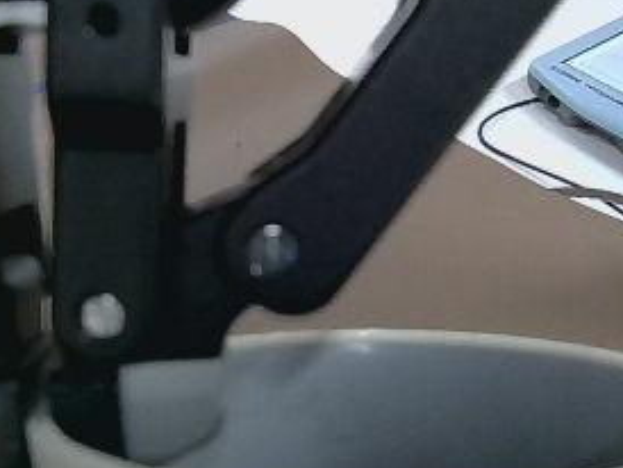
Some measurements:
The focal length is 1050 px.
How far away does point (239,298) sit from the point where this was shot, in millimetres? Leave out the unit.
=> 114
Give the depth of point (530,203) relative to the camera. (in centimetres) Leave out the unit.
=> 62.3
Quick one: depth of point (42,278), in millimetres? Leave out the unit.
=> 122
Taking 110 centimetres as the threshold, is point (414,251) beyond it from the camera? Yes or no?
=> no
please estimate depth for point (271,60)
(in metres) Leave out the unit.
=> 0.715
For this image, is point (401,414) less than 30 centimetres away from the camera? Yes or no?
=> yes
